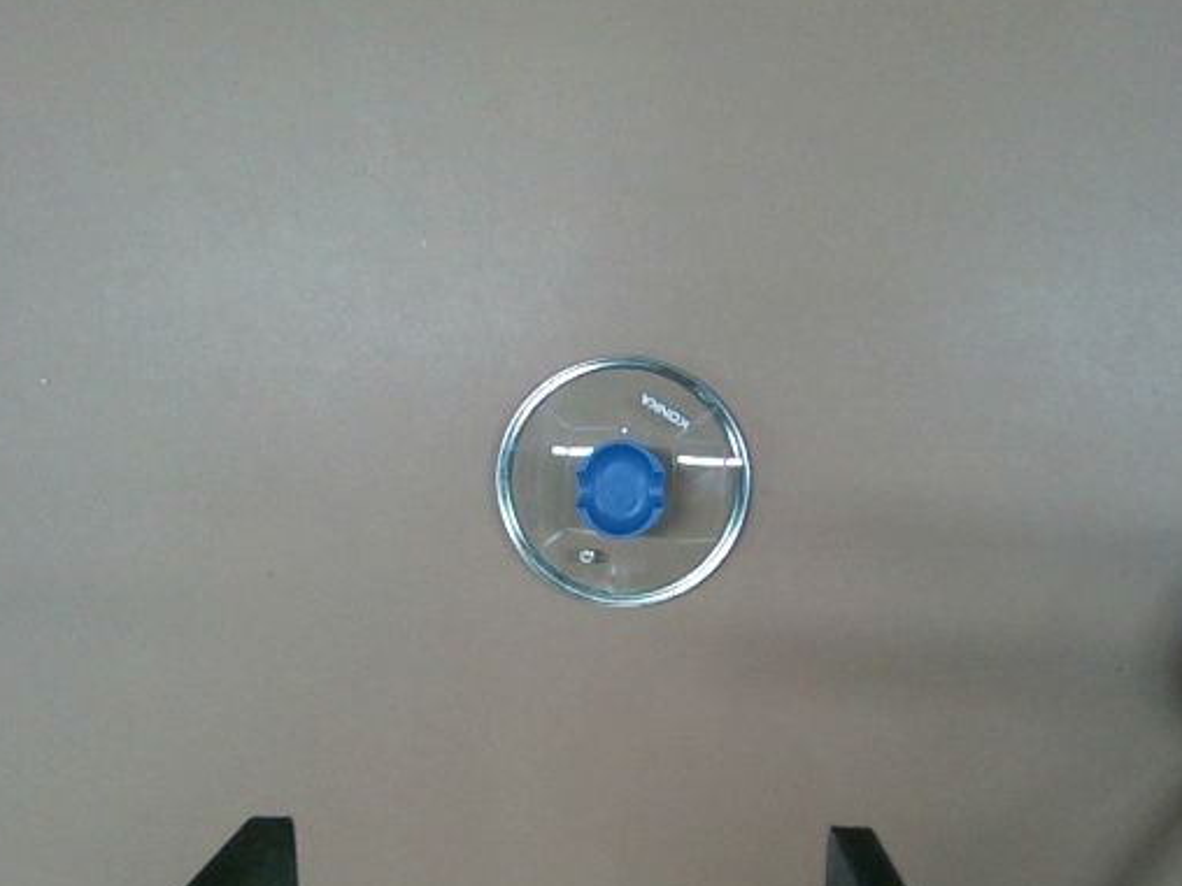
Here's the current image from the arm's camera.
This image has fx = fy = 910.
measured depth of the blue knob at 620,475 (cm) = 57
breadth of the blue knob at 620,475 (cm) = 5
